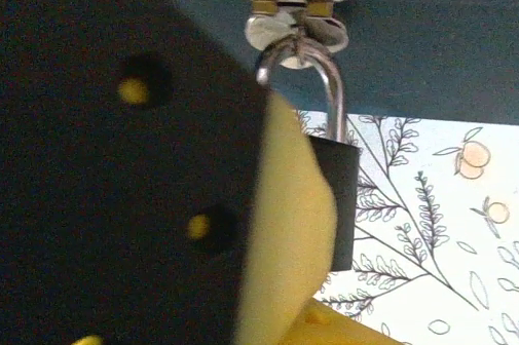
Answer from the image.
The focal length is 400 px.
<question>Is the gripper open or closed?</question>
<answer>It cannot be determined from this view.</answer>
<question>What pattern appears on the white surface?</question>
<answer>Leafy branches and orange fruit.</answer>
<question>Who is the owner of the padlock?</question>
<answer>The photo does not show who owns the padlock, so I cannot tell.</answer>
<question>how much do we translate the arm in the plane normal to the approach direction to target the spot at x=452, y=37</question>
<answer>right 3.9 centimeters, then up 6.1 centimeters</answer>
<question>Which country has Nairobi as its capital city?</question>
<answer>Nairobi is the capital city of Kenya.</answer>
